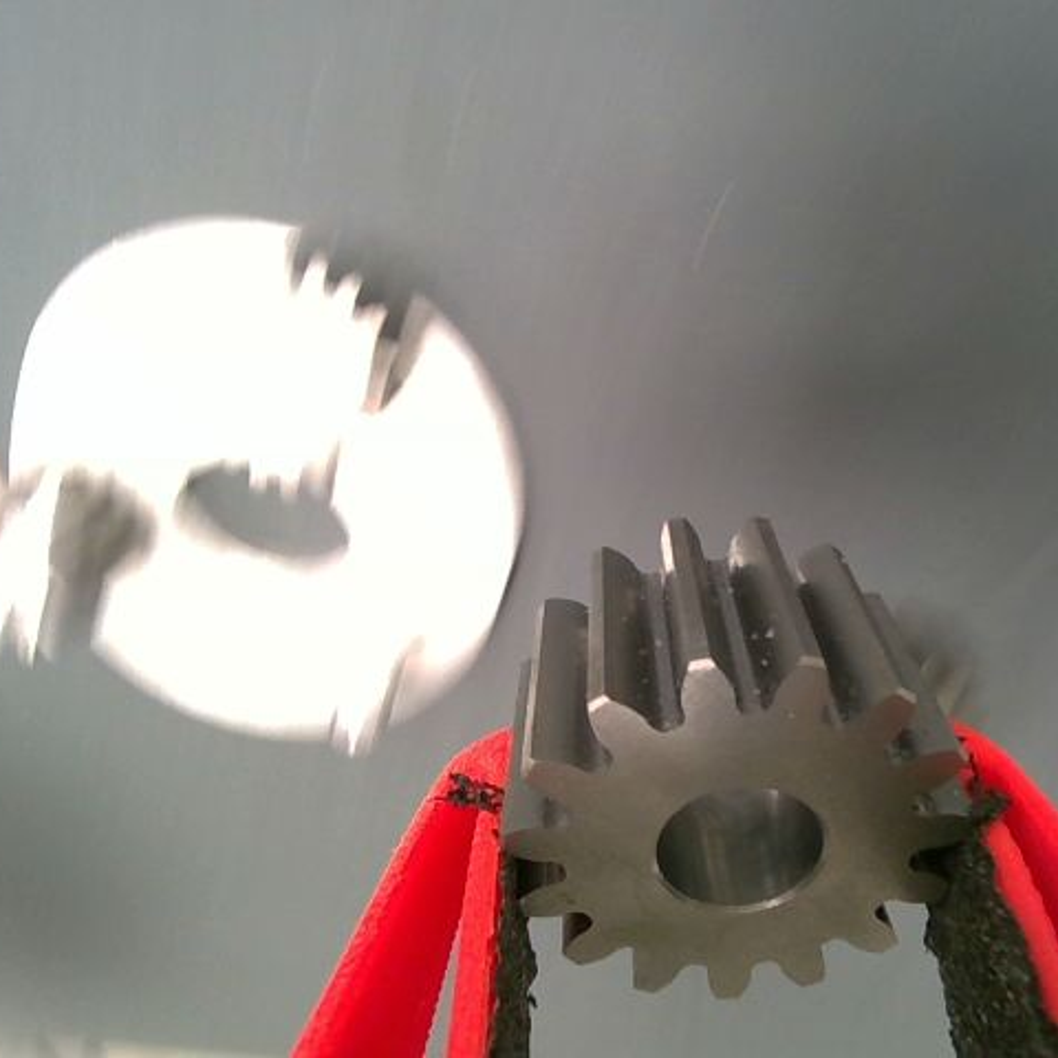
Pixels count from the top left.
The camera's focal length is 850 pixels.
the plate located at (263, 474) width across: 133 mm
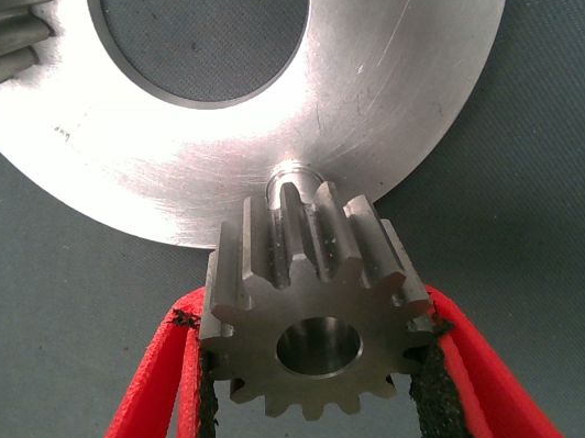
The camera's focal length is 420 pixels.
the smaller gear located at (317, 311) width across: 47 mm
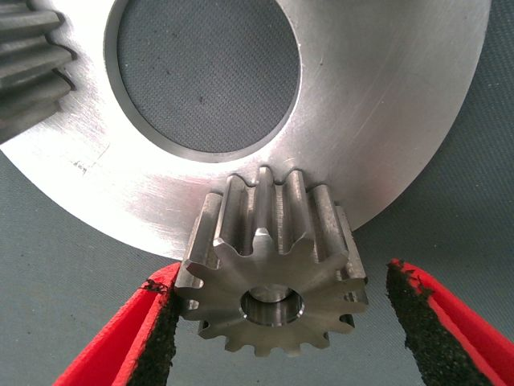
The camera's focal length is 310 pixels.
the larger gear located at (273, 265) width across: 47 mm
